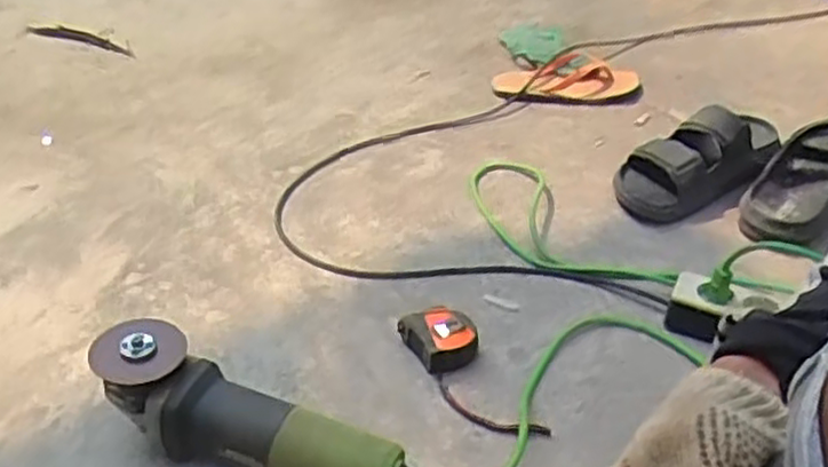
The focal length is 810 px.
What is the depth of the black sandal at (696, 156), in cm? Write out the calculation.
Edge pixels: (622, 206), (765, 119)
Real size ~ 21.4 cm
Size in pixels = sqrt((765 - 622)**2 + (206 - 119)**2) = 167 px
Depth = focal length * real size / size in pixels = 810 * 21.4 / 167 = 103.8 cm
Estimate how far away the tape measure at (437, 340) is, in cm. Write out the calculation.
Edge pixels: (398, 332), (477, 332)
Real size ~ 7.9 cm
Size in pixels = 477 - 398 = 79 px
Depth = focal length * real size / size in pixels = 810 * 7.9 / 79 = 81.0 cm
